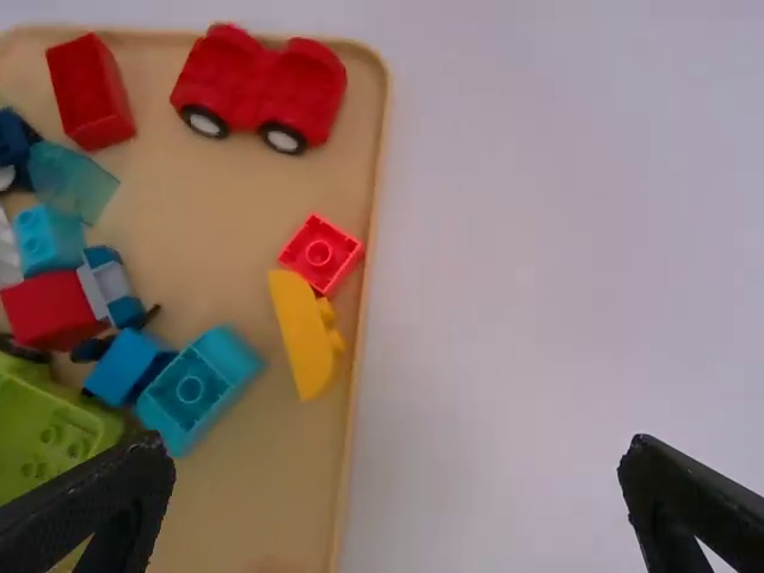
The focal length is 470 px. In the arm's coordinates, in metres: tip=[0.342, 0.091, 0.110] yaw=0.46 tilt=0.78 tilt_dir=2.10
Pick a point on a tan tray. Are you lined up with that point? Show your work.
Tan tray: pixel (288, 503)
Going straight down, the gripper lands at: (414, 450)
Error right in the image: about -0.062 m
Error up in the image: about -0.024 m
Image right, in the arm's axes = (cos(yaw), sin(yaw)) = (cos(0.46), sin(0.46)) = (0.896, 0.444)
Image up, in the arm's axes = (-sin(yaw), cos(yaw)) = (-0.444, 0.896)
Move = error right * image right + error up * image up = -0.062 * (0.896, 0.444) + (-0.024) * (-0.444, 0.896) = (-0.045, -0.049) m
Goal = tip + move = (0.342, 0.091) + (-0.045, -0.049) = (0.297, 0.042) m
Length of the move = sqrt((-0.045)^2 + (-0.049)^2) = 0.067 m
Lined up (within 0.02 m)? 0.067 >= 0.02, so no
